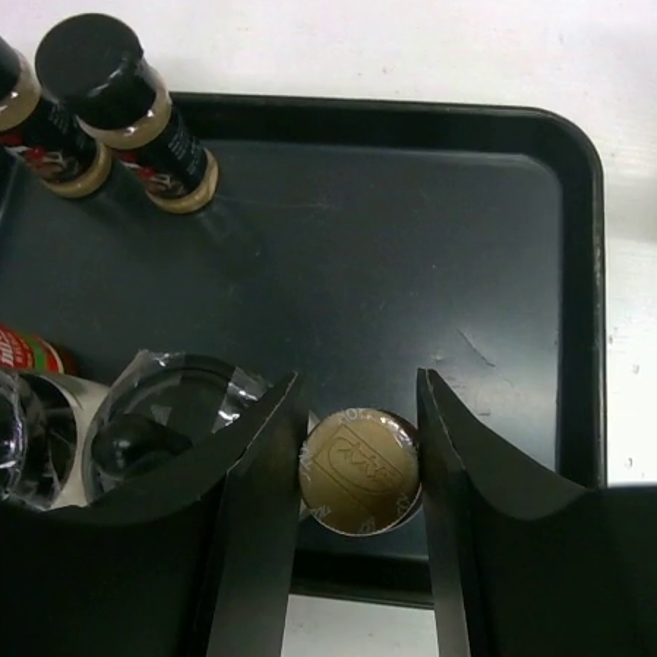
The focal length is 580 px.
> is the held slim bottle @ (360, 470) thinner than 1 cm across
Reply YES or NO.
NO.
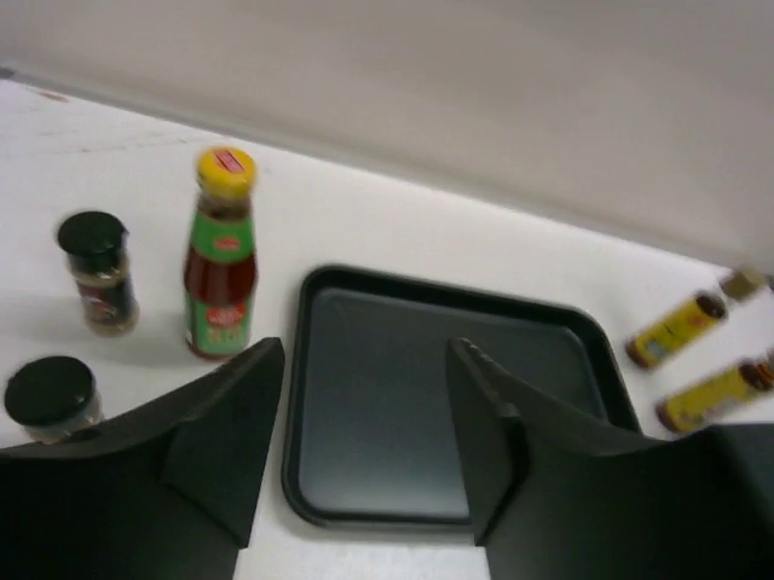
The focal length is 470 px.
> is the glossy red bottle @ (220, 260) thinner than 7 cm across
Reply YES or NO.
YES.
